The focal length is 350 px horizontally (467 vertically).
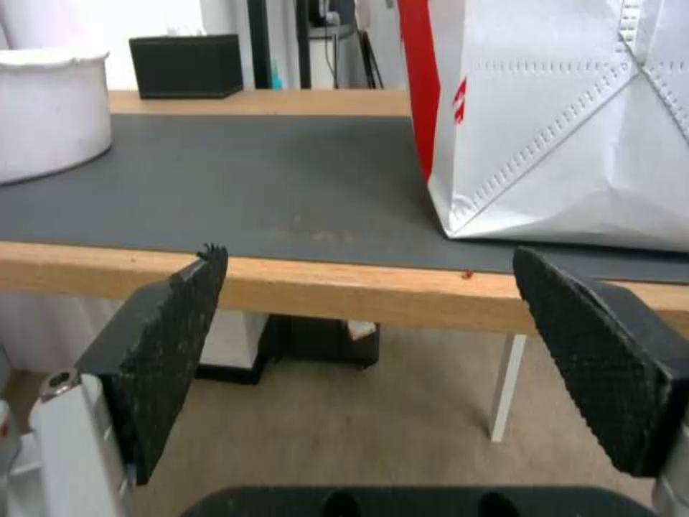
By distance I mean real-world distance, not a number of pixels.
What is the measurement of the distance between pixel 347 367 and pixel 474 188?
114.6 centimetres

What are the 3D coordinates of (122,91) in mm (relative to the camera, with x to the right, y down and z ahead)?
(-576, -324, 890)

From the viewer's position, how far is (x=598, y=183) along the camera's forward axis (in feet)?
0.80

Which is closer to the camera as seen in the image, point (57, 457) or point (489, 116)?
point (57, 457)

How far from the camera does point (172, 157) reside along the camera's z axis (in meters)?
0.48

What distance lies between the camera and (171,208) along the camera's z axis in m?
0.36

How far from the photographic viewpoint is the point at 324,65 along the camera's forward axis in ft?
6.14

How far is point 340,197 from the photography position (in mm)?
366

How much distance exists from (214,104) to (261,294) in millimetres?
576

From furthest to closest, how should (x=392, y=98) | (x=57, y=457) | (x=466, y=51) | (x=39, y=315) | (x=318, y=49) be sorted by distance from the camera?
(x=318, y=49) > (x=39, y=315) > (x=392, y=98) > (x=466, y=51) > (x=57, y=457)

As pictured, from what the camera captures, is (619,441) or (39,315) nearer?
(619,441)

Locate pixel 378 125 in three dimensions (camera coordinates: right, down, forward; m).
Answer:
(0.052, -0.166, 0.576)

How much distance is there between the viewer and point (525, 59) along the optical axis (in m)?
0.23

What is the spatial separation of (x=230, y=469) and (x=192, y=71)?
0.85 meters

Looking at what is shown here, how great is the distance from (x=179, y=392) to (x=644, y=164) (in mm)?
293

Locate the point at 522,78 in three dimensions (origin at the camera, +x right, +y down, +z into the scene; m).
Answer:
(0.119, -0.092, 0.236)

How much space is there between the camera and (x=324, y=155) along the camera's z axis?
1.534 feet

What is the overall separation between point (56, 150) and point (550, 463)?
4.287 ft

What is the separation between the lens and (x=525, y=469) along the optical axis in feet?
3.48

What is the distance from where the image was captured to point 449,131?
26.0cm

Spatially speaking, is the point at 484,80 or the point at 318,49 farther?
the point at 318,49

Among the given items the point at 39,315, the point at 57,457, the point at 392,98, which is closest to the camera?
the point at 57,457

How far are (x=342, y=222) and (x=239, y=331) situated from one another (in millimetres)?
1031
